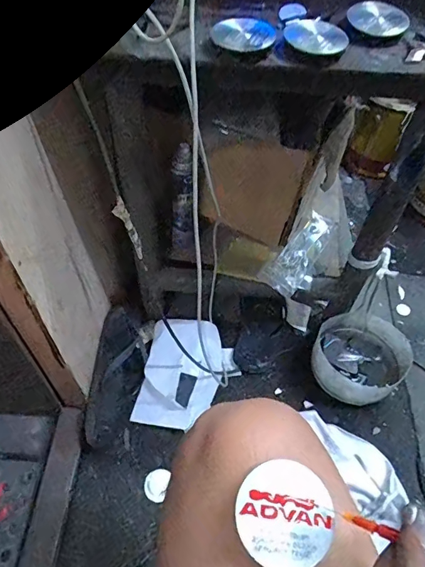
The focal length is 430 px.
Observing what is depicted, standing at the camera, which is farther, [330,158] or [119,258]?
[119,258]

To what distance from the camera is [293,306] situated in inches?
33.70

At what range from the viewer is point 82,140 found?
625 millimetres

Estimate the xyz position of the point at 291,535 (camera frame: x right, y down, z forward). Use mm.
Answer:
(45, 143, 243)

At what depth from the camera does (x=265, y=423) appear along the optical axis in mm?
307

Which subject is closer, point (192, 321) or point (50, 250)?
point (50, 250)

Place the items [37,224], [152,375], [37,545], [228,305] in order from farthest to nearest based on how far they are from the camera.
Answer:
[228,305], [152,375], [37,545], [37,224]

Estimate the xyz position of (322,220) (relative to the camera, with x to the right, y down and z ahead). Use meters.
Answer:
(0.208, -0.119, 0.810)

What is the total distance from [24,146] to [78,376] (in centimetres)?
34.4

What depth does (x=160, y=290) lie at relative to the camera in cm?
76.6

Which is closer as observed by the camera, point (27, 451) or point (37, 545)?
point (37, 545)

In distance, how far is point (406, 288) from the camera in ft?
2.97

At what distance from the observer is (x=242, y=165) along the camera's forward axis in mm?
668

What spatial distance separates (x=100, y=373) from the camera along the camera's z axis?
2.321ft

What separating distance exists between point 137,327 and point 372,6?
606 millimetres

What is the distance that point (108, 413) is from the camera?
69.7cm

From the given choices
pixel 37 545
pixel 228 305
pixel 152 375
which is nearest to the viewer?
pixel 37 545

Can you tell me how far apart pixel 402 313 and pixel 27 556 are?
0.78m

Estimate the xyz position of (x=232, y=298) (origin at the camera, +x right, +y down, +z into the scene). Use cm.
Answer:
(3.9, 3.1, 85.7)

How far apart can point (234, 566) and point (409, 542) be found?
0.10 meters

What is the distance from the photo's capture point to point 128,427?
28.39 inches

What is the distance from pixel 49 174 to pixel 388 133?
0.78m

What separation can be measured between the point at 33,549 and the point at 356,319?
637 mm
